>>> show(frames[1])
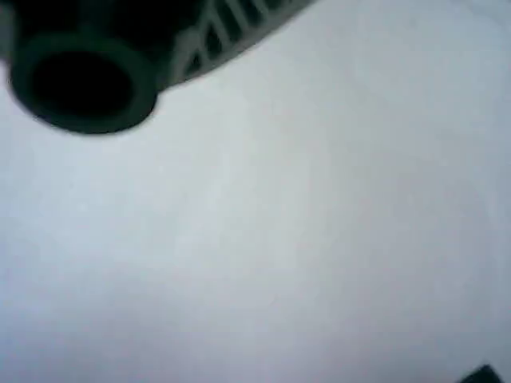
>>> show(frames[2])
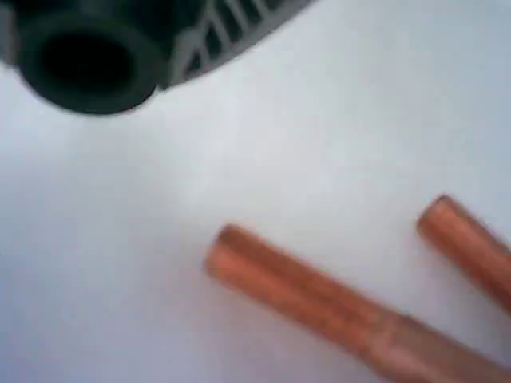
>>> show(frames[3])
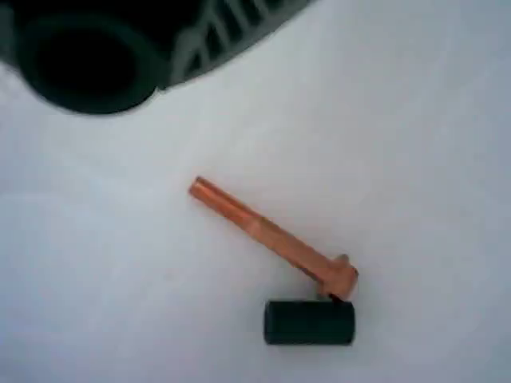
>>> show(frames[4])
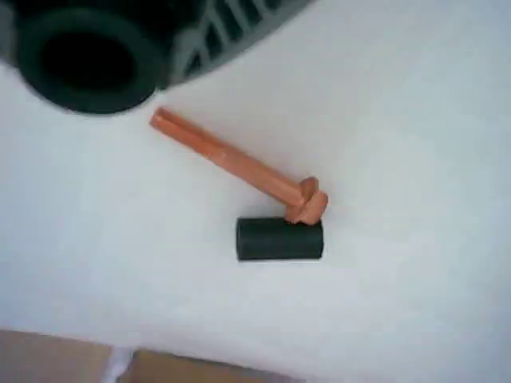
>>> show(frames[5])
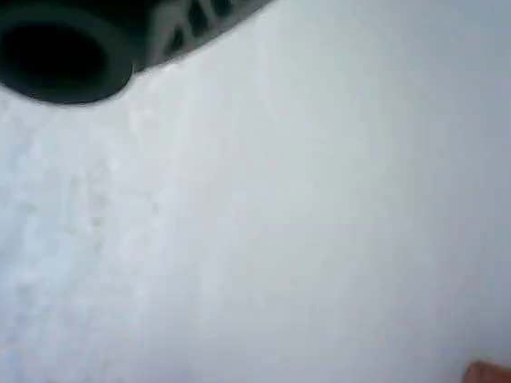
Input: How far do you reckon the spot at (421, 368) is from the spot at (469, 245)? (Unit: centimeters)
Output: about 9 centimetres
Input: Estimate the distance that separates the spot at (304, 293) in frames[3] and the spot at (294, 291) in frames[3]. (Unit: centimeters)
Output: about 1 centimetre
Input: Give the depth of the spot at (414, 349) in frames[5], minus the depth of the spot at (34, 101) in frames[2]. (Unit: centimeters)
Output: 11 centimetres
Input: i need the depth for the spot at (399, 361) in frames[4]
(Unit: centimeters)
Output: about 23 centimetres
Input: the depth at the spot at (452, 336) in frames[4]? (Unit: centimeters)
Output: about 23 centimetres
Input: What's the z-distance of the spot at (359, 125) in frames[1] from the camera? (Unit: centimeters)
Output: about 17 centimetres
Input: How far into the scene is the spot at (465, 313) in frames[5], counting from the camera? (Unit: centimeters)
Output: about 24 centimetres
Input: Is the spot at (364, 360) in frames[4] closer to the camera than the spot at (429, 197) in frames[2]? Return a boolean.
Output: false
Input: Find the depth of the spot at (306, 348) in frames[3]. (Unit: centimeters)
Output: about 30 centimetres
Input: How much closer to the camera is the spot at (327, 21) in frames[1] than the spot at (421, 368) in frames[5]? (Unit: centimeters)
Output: 11 centimetres
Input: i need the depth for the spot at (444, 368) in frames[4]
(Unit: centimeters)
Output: about 23 centimetres
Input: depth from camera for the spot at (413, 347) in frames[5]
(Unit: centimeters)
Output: about 25 centimetres
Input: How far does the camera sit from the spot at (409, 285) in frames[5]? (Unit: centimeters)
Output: about 24 centimetres
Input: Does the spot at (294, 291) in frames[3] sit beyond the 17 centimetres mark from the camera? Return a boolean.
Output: true
